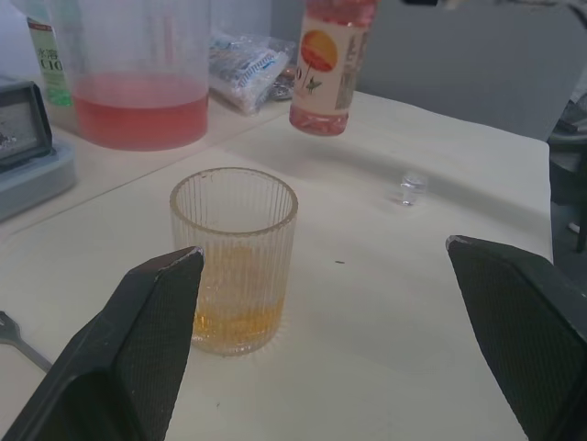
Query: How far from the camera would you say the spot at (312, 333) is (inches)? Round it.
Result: About 9 inches.
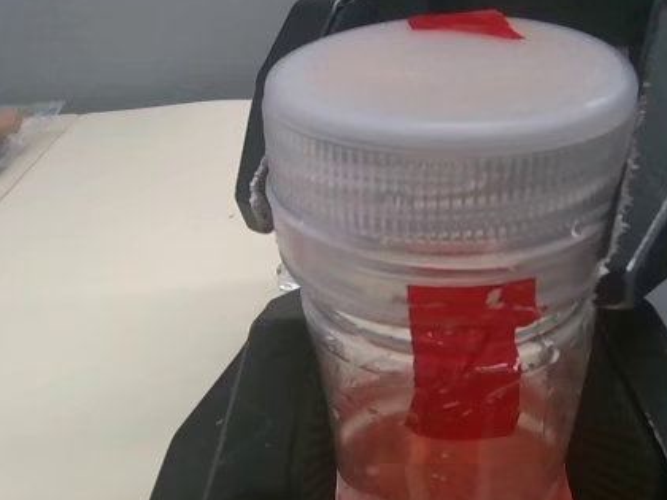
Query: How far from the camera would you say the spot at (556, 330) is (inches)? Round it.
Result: About 2 inches.
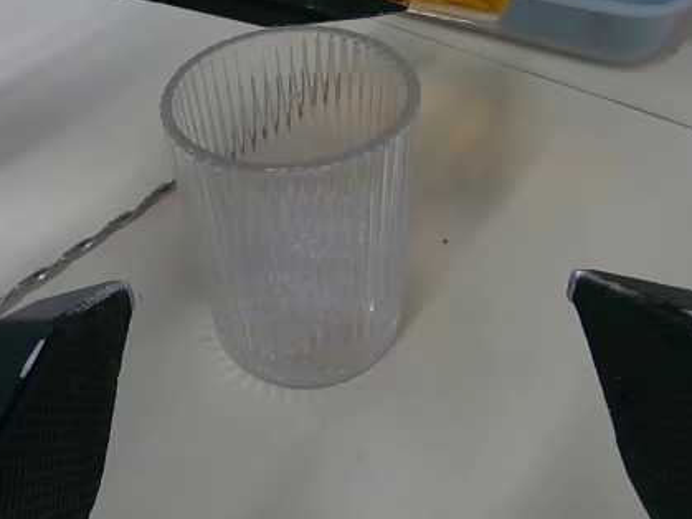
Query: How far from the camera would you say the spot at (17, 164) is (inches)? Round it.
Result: About 11 inches.
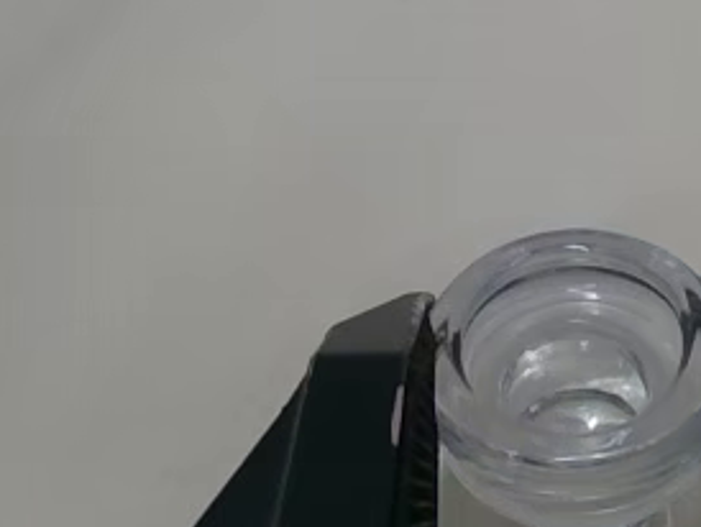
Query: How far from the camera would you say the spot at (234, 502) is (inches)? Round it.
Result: About 3 inches.
